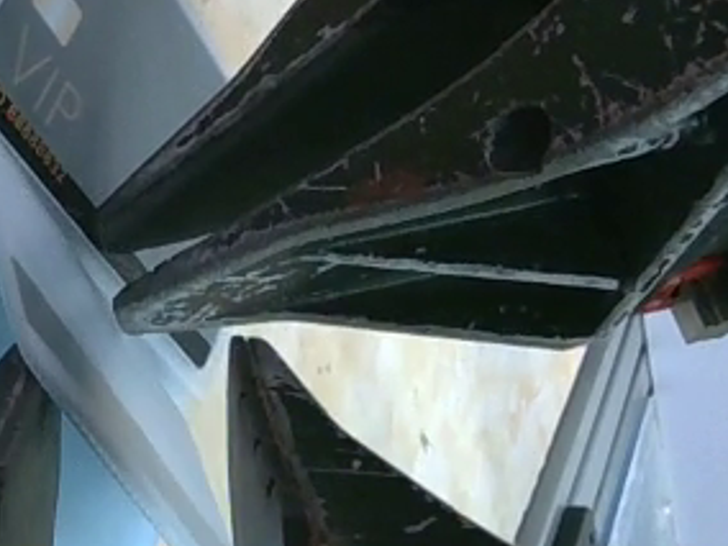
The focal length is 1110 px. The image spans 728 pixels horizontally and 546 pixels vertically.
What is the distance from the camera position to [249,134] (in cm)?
16.9

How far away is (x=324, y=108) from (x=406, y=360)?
0.651 feet

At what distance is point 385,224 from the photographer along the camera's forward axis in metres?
0.156

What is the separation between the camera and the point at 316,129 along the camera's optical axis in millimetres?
169

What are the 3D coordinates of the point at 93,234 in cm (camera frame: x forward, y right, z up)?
(18.9, -4.7, 0.7)

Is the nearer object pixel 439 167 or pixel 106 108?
pixel 439 167

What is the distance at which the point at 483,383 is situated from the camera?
42.8 cm

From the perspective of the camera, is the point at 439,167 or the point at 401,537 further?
the point at 439,167

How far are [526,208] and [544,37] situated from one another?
0.041 m

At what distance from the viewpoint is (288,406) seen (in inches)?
4.64

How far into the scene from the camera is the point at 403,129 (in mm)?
148

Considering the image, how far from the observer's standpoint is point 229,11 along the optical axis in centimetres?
26.2

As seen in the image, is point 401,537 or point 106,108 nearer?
point 401,537

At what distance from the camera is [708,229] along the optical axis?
0.157 metres

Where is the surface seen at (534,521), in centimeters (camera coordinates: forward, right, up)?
(48.3, 6.7, -10.2)

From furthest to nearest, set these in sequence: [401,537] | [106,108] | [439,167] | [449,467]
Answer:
[449,467] → [106,108] → [439,167] → [401,537]

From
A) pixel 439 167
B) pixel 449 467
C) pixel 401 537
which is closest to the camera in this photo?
pixel 401 537

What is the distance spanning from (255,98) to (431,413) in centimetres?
22.5

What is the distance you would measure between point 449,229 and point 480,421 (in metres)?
0.266

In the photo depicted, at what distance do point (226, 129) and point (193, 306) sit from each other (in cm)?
2.9

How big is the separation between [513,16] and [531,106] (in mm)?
28

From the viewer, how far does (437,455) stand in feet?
1.245

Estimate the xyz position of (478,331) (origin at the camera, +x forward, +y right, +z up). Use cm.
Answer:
(19.1, 1.8, -0.9)
